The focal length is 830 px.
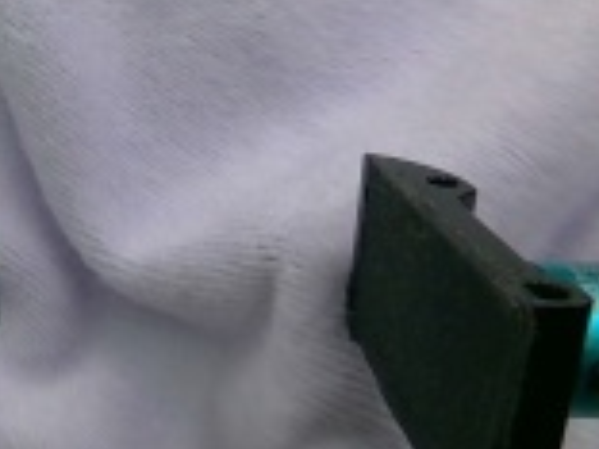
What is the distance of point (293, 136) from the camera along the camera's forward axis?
146 millimetres

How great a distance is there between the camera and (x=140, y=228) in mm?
128

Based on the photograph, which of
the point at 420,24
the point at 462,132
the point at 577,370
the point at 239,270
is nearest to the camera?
the point at 577,370

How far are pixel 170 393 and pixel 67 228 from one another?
0.03m

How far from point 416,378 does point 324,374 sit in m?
0.02

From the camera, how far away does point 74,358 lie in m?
0.13

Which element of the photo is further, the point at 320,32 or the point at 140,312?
the point at 320,32

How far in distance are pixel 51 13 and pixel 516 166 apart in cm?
7.7

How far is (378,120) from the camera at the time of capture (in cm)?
14.9

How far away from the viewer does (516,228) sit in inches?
5.50

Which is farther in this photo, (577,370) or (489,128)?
(489,128)

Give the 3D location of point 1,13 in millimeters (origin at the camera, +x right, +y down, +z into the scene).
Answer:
(-48, -35, 129)

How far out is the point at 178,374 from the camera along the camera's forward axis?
12.9 centimetres

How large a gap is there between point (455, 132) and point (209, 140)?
3.9 cm

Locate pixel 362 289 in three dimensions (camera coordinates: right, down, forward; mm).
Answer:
(7, 8, 113)

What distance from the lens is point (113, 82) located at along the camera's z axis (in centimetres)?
13.5

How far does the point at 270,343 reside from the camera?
0.393ft

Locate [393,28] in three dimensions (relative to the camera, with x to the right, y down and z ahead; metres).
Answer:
(0.017, -0.038, 0.166)

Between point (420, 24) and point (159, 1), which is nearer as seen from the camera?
point (159, 1)

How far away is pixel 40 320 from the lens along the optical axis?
130 millimetres

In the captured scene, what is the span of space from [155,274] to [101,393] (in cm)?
2.1

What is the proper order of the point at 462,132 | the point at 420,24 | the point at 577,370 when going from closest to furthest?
the point at 577,370
the point at 462,132
the point at 420,24

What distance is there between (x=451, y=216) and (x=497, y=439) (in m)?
0.02
